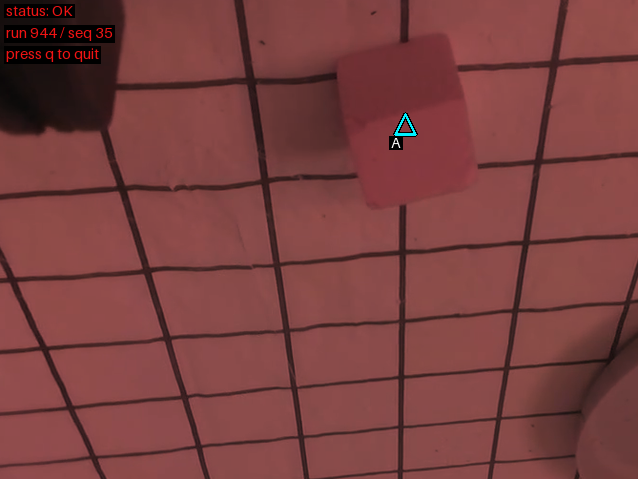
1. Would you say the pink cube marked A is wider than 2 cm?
Yes
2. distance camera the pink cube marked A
It's 23.9 cm away.
